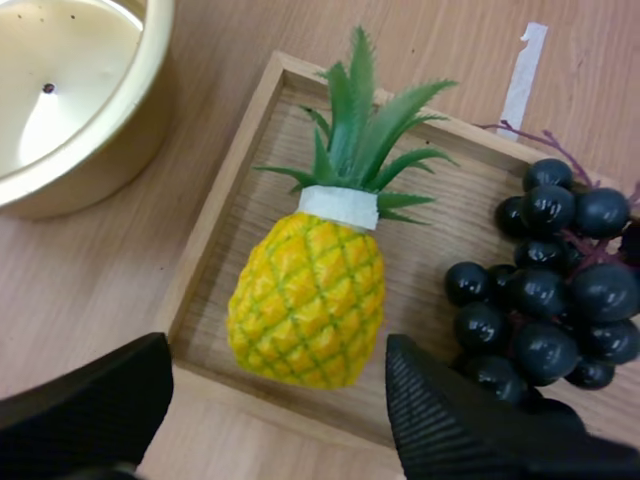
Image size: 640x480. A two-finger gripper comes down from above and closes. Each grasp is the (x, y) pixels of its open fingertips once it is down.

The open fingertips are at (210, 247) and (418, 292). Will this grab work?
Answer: Yes

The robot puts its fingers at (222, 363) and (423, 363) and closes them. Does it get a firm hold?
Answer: No

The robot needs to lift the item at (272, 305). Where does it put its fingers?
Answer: [[245, 182], [403, 265]]

